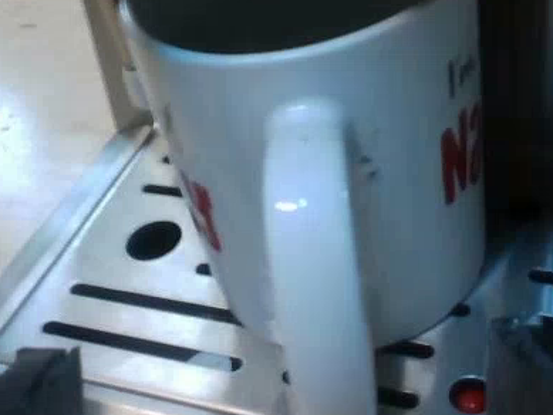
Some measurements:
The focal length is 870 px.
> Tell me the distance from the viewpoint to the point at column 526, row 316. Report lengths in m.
about 0.227 meters
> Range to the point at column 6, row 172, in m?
about 0.421 meters
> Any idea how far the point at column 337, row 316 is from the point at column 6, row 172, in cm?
about 30.0 centimeters
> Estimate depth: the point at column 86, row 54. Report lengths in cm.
about 49.5 centimeters
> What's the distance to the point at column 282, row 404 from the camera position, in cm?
about 22.2 centimeters
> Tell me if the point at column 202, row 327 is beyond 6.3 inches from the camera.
yep
